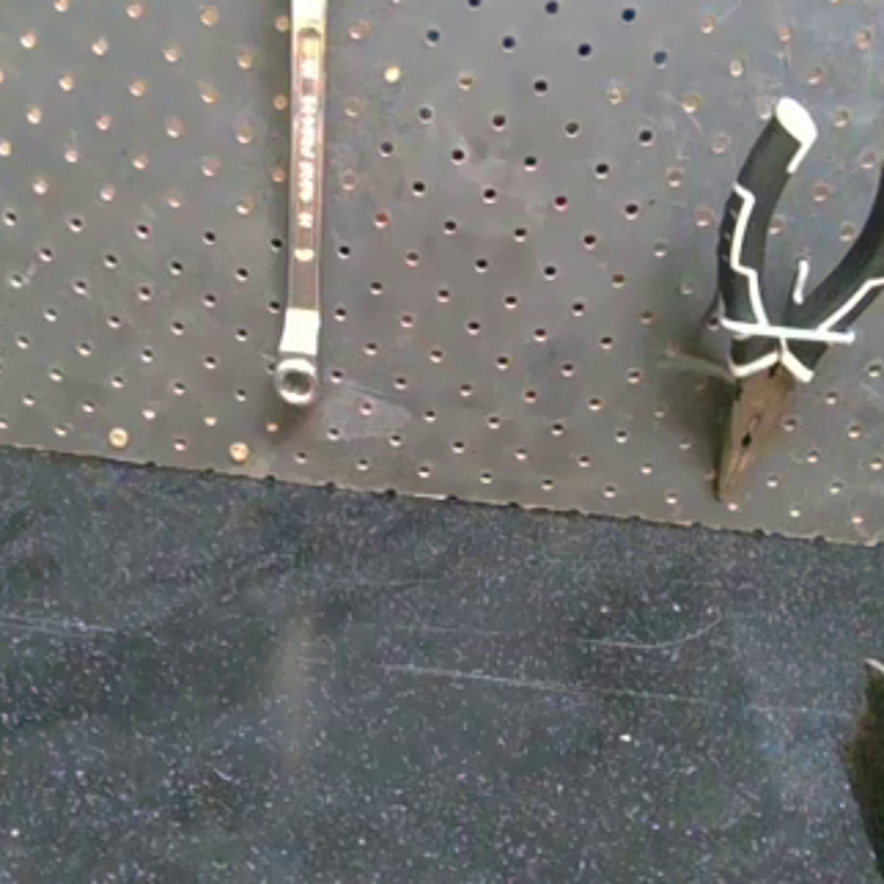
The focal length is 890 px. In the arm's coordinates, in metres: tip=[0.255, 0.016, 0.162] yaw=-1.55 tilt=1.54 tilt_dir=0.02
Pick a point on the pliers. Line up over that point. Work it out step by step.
Pliers: at (783, 339)
Where the gripper would land: below the image
Error right in the image ≈ 0.123 m
Error up in the image ≈ 0.214 m
Image right, in the arm's axes = (cos(yaw), sin(yaw)) = (cos(-1.55), sin(-1.55)) = (0.021, -1.000)
Image up, in the arm's axes = (-sin(yaw), cos(yaw)) = (1.000, 0.021)
Move = error right × image right + error up × image up = 0.123 × (0.021, -1.000) + 0.214 × (1.000, 0.021) = (0.217, -0.119) m
Target = tip + move = (0.255, 0.016) + (0.217, -0.119) = (0.472, -0.103) m
Length of the move = √(0.217² + (-0.119)²) = 0.247 m
Already lined up (within 0.02 m)? 0.247 ≥ 0.02, so no
